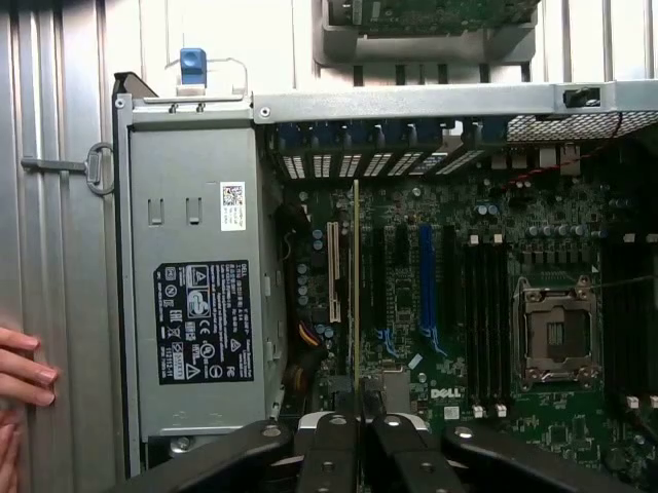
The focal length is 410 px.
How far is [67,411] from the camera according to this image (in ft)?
1.230

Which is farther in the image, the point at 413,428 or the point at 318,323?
the point at 318,323

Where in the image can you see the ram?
(356, 288)

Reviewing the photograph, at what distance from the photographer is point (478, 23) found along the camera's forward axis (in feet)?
1.103

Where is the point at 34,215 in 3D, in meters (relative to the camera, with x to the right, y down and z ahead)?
(-0.272, -0.034, 0.371)

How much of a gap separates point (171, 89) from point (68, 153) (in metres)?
0.112

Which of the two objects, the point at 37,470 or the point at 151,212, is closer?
the point at 151,212

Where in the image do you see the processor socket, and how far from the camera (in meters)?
[555,330], 0.358 meters

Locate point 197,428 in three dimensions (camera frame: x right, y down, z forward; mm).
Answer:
(-69, 94, 213)

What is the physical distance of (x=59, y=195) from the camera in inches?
14.62

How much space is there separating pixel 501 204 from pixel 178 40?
0.333m

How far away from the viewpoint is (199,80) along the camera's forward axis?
21.6 centimetres

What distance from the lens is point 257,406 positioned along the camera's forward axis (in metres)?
0.214

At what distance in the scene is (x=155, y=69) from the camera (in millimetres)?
373

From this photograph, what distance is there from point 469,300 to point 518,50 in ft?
0.782

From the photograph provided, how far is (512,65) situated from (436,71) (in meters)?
0.073

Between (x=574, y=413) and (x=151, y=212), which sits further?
(x=574, y=413)

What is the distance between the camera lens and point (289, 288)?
0.350m

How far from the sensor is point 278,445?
0.090 metres
